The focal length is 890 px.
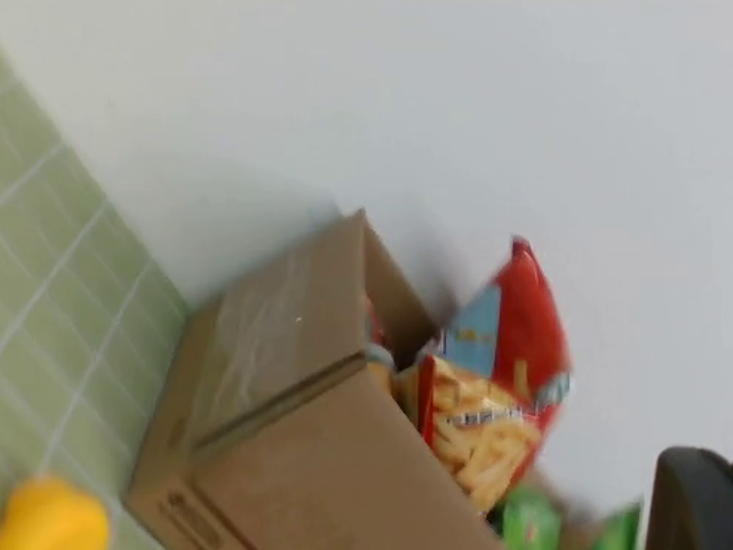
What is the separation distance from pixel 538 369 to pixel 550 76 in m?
0.186

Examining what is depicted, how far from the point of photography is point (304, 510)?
447 millimetres

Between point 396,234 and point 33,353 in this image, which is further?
point 396,234

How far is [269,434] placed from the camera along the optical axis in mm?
427

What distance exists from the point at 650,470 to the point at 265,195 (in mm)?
352

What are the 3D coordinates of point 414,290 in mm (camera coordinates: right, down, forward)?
(33, 11, 613)

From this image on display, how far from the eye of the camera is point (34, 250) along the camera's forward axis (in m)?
0.497

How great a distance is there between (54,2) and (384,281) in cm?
26.8

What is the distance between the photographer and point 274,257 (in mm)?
613

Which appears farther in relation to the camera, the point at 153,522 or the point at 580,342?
the point at 580,342

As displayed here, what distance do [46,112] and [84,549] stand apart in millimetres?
320

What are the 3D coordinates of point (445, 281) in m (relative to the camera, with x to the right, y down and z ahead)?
(0.054, 0.005, 0.618)

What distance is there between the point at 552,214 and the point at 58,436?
0.339 meters

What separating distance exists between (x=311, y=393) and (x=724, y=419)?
0.373 meters

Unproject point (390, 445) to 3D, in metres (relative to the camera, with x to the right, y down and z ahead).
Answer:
(0.011, 0.082, 0.432)

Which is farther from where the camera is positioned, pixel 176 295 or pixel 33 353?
pixel 176 295

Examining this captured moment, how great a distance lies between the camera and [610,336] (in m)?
0.633

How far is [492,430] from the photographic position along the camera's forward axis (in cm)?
50.2

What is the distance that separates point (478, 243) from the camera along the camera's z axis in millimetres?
608

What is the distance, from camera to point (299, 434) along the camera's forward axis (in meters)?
0.427

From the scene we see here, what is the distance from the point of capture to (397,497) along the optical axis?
0.446 metres
